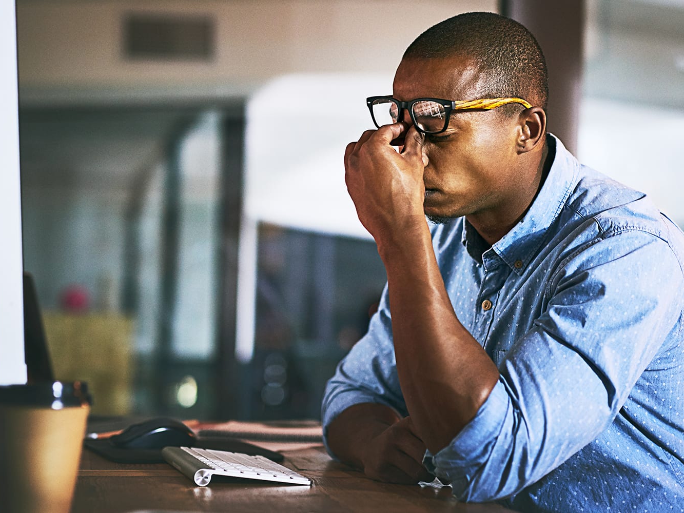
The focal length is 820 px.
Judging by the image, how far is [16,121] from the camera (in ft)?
2.65

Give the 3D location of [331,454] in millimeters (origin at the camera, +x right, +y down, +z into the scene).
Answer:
(-16, 322, 1339)

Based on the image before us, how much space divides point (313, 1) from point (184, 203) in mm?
1355

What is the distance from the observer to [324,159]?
4658 millimetres

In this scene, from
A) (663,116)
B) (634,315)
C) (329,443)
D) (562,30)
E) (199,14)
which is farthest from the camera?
(199,14)

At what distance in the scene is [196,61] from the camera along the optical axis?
4.62 meters

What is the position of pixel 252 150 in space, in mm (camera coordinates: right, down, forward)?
(-507, -605, 4698)

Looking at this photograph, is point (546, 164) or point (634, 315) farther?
point (546, 164)

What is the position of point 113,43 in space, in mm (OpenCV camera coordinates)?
(-1277, -1188, 4641)

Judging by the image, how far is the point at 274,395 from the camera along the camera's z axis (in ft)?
15.5

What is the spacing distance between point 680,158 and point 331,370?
219 cm

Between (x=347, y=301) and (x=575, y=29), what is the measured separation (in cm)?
254

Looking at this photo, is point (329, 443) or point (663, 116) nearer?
point (329, 443)

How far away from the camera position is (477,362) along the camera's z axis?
3.22 feet

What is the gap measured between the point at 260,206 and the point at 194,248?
46cm

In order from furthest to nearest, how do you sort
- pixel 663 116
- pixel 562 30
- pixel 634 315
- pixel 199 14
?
pixel 199 14, pixel 663 116, pixel 562 30, pixel 634 315

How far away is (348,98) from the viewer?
459 cm

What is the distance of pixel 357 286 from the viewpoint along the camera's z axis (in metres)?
4.65

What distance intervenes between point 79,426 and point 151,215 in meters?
4.13

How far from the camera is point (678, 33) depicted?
3768mm

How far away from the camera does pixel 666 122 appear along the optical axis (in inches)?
148

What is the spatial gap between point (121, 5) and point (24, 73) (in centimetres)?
67

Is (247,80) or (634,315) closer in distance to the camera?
(634,315)
